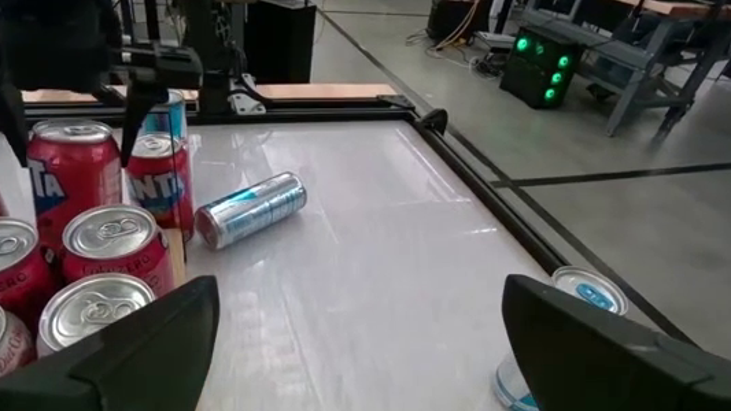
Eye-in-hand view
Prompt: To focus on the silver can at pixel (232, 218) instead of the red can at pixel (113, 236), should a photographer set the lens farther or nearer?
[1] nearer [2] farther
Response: 2

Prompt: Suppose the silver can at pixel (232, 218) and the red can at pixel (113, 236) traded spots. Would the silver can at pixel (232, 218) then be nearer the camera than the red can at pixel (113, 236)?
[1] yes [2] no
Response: 1

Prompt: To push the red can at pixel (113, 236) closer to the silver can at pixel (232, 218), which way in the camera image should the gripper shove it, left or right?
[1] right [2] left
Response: 1

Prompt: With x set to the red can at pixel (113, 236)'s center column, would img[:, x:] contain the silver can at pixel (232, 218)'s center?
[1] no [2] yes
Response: 2

